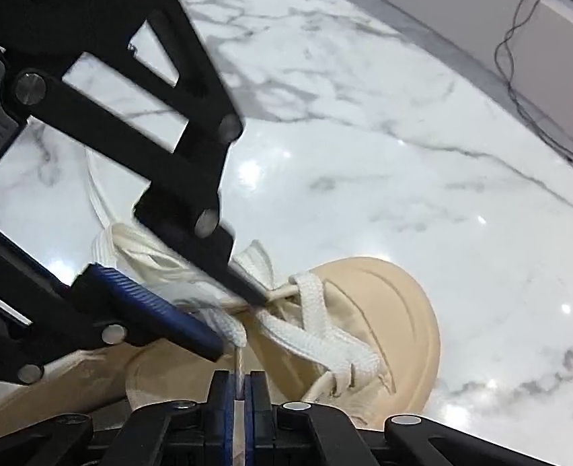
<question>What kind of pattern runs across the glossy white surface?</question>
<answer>Grey marble-like veining</answer>
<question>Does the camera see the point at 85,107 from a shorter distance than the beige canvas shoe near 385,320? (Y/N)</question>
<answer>Y</answer>
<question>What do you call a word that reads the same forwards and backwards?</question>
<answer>A palindrome</answer>
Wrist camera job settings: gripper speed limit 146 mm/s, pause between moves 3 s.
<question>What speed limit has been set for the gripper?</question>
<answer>The gripper speed limit is 146 mm/s.</answer>
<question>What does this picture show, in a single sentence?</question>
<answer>A black gripper is working at the white laces of a beige shoe on a shiny marble-look surface.</answer>
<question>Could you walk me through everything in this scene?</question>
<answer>Black mechanical gripper parts reach in from the left and bottom edges, close to a pale beige shoe with white laces. The shoe rests on a glossy white surface with grey veining. A thin dark cable runs along the upper right.</answer>
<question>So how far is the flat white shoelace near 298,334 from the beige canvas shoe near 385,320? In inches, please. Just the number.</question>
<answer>2</answer>
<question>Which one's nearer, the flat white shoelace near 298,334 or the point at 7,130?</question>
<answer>point at 7,130</answer>
